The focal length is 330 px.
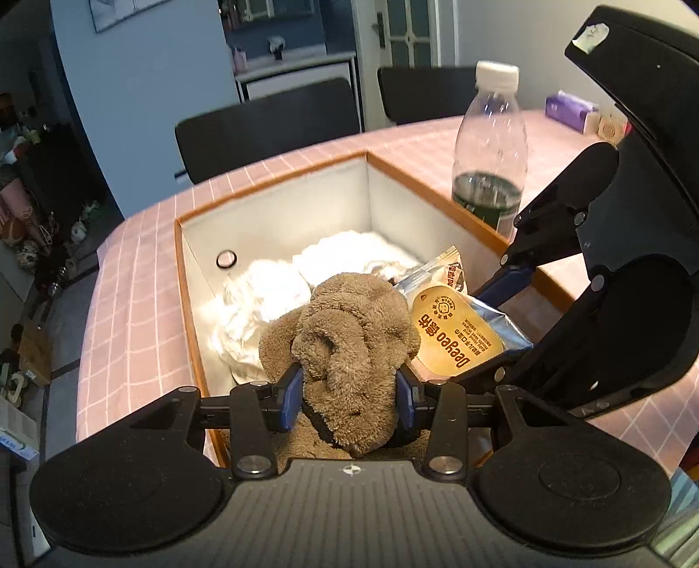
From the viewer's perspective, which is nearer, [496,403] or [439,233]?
[496,403]

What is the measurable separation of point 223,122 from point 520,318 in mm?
660

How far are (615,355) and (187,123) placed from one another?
0.740m

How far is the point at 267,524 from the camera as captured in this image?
0.043 m

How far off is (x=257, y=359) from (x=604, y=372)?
8.39 inches

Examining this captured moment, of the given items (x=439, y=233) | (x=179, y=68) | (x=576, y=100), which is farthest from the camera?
(x=179, y=68)

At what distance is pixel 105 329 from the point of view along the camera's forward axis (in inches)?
13.25

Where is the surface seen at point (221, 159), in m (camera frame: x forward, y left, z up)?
(0.607, 0.278, 0.275)

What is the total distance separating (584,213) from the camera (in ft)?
0.387

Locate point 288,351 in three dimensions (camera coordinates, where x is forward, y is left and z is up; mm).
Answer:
(153, 31, -29)

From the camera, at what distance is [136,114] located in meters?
1.280

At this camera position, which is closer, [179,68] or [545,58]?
[545,58]

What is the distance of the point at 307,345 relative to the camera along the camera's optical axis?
0.463ft

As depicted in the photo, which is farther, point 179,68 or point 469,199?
point 179,68

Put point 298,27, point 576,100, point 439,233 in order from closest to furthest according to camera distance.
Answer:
point 439,233, point 576,100, point 298,27

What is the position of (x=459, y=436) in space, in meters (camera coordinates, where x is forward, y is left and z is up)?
(0.071, -0.025, -0.035)

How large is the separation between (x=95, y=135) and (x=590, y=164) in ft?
6.731

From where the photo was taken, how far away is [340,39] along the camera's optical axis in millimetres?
1749

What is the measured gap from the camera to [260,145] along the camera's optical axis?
627mm

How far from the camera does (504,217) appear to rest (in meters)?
0.242

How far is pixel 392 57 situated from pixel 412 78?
1.224 m

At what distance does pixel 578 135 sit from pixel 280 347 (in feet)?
3.092

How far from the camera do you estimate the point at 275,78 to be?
63.48 inches
